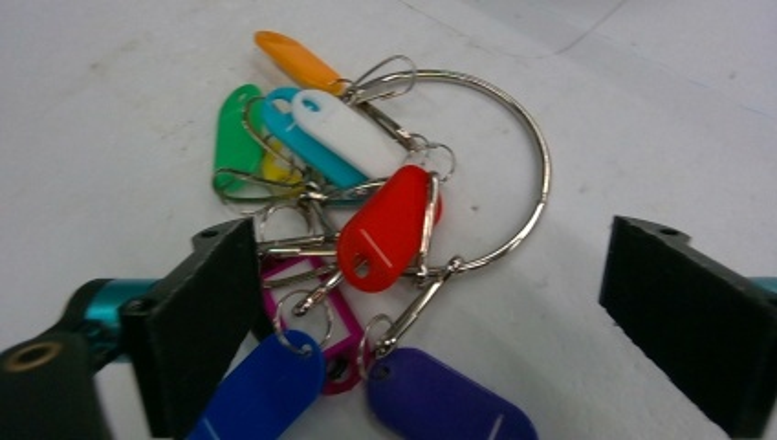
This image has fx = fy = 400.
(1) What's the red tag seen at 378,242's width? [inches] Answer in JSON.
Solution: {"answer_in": 0.8}
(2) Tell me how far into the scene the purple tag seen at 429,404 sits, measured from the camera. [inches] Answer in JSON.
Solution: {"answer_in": 4.1}
